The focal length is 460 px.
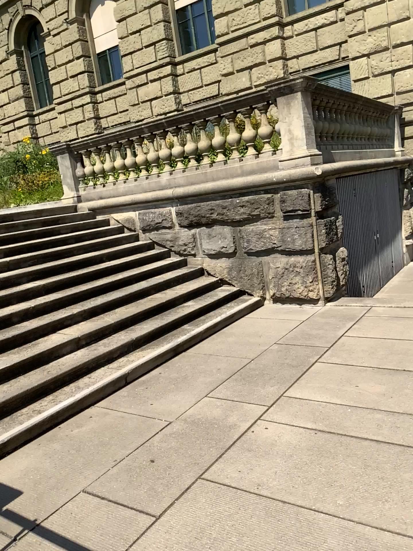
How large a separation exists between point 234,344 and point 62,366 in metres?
1.80

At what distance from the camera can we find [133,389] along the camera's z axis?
4.04 meters

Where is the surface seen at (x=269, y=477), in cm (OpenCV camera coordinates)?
(35, 117, 256)

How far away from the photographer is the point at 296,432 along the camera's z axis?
9.88ft

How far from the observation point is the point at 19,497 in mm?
2730

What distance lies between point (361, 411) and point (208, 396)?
120 centimetres

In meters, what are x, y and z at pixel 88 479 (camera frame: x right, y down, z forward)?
(-0.72, 1.28, 2.80)

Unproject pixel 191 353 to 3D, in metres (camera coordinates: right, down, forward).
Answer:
(-0.15, 0.89, 4.89)

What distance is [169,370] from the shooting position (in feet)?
14.7

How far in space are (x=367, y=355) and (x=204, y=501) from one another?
2365mm

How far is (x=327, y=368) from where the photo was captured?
402 cm

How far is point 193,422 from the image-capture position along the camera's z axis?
3.35 m

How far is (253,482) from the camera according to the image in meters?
2.55

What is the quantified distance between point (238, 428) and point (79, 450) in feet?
3.64

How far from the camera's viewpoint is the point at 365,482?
2.42 m

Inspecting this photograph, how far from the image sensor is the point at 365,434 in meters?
2.88
